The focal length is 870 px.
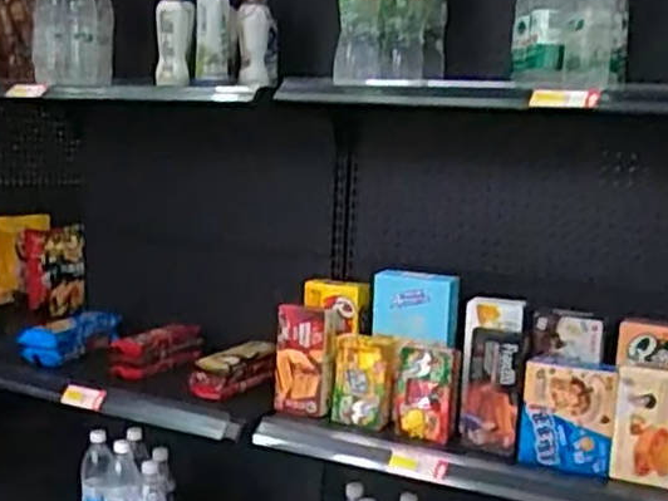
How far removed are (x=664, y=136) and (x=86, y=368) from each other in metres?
1.080

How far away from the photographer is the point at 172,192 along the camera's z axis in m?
1.689

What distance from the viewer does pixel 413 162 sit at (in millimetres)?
1528

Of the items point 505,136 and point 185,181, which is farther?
point 185,181

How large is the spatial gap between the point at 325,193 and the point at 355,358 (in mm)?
335

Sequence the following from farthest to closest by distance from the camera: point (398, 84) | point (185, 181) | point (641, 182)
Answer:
1. point (185, 181)
2. point (641, 182)
3. point (398, 84)

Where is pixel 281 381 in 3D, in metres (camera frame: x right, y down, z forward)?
(-0.089, 0.224, 1.479)

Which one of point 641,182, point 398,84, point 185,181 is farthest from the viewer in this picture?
point 185,181

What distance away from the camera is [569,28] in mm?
1238

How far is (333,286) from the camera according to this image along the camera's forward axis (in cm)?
150.0

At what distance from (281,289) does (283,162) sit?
1.073ft

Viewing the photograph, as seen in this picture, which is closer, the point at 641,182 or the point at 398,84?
the point at 398,84

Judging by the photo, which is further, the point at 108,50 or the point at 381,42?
the point at 108,50

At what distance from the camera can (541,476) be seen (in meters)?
1.291

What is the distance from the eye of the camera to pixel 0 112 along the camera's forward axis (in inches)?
64.54

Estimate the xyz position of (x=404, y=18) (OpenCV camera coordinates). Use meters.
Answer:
(0.113, -0.372, 1.408)

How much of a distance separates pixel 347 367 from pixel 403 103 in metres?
0.438

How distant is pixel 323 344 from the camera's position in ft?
4.796

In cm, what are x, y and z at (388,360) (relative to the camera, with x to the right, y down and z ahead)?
(8.9, 18.0, 141.0)

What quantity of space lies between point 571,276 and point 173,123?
0.750 m

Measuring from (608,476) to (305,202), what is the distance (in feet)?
2.367

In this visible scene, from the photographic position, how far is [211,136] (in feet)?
4.922

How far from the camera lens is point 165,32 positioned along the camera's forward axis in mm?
1516
